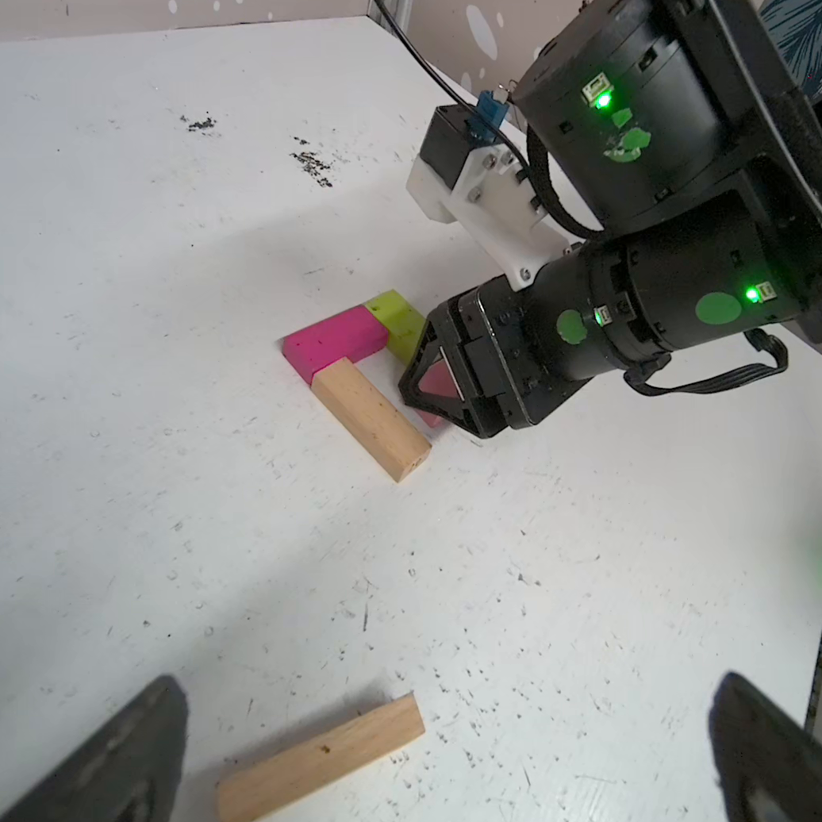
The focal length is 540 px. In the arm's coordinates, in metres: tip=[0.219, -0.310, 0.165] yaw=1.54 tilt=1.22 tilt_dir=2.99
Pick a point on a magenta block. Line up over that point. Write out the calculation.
Magenta block: pixel (334, 336)
Going straight down, the gripper lands at: (321, 813)
Error right in the picture ≈ -0.029 m (measured parallel to the ground, though from here the point appears right of the landing spot)
Error up in the picture ≈ 0.218 m
Picture right, in the arm's axes = (cos(yaw), sin(yaw)) = (cos(1.54), sin(1.54)) = (0.031, 1.000)
Picture up, in the arm's axes = (-sin(yaw), cos(yaw)) = (-1.000, 0.031)
Move = error right * picture right + error up * picture up = -0.029 * (0.031, 1.000) + 0.218 * (-1.000, 0.031) = (-0.219, -0.022) m
New position = tip + move = (0.219, -0.310) + (-0.219, -0.022) = (0.000, -0.332) m
Length of the move = sqrt((-0.219)^2 + (-0.022)^2) = 0.220 m
Lined up already (within 0.02 m)? 0.220 >= 0.02, so no
